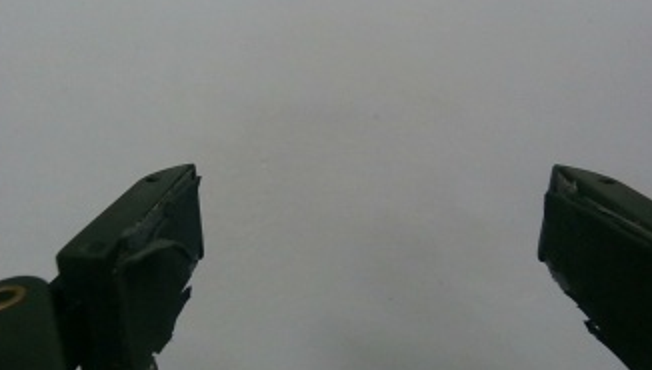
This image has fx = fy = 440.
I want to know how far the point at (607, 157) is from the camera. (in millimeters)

197 mm.

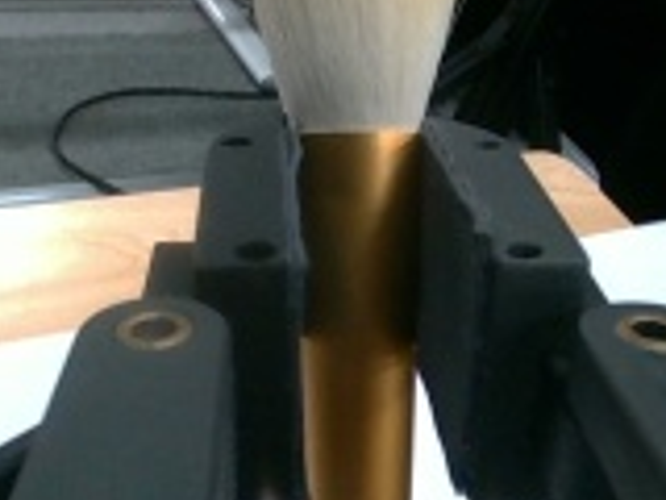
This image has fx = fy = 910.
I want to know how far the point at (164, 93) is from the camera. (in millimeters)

1669 mm.

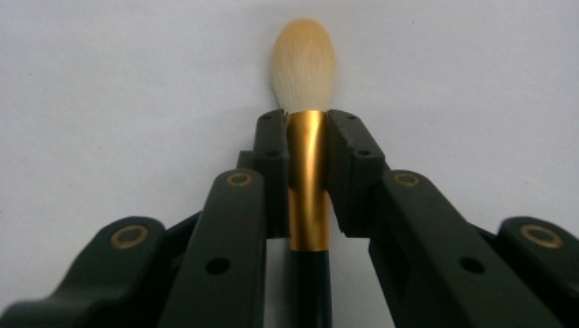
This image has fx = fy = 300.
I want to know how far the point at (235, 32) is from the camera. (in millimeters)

117 mm.

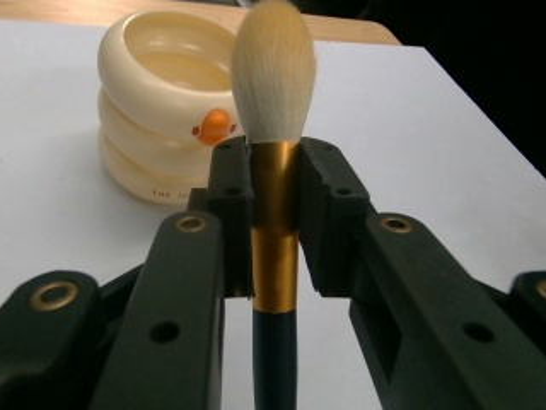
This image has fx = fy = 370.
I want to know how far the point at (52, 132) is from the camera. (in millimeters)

265 mm.

